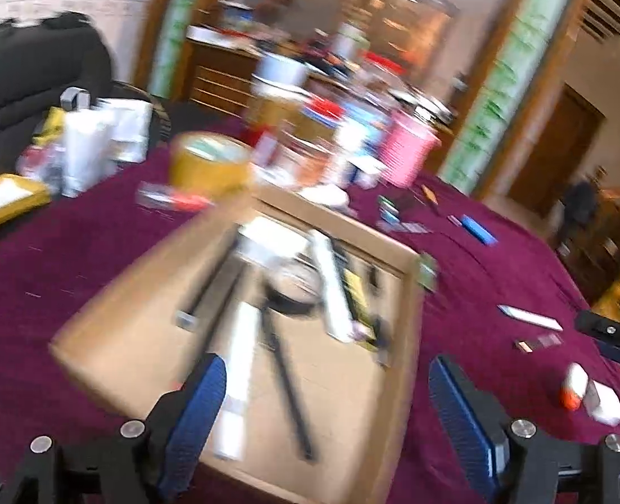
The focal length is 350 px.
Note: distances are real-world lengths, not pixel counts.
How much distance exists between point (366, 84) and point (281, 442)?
56.3 cm

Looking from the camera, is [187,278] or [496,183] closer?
[187,278]

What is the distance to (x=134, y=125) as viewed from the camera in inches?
39.55

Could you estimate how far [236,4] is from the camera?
1.10 meters

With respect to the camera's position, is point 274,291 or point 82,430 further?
point 274,291

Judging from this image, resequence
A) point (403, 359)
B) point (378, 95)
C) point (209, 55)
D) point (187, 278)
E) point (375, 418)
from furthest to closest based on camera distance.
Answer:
1. point (209, 55)
2. point (378, 95)
3. point (187, 278)
4. point (403, 359)
5. point (375, 418)

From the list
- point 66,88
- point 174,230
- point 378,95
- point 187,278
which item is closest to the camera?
point 187,278

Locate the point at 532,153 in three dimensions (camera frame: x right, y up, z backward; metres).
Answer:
(3.248, 1.494, -4.173)

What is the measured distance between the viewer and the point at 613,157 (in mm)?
3498

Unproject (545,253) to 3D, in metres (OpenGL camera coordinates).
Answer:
(0.606, 0.000, -0.743)

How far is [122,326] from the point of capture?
22.3 centimetres

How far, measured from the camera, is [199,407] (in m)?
0.09

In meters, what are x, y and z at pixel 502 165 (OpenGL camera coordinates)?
(0.841, 0.390, -1.321)

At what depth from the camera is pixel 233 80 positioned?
132.6 cm

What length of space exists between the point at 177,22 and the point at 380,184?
1.43 meters

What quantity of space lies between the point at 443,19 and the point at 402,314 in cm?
146.0

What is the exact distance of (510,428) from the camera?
0.07 meters

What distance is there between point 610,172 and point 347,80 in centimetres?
489.3

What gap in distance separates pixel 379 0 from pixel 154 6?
102.6 centimetres

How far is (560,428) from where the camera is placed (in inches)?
10.87

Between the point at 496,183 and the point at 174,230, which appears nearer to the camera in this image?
the point at 174,230

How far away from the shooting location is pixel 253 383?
22.8 cm

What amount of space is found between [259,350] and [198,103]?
1460 millimetres
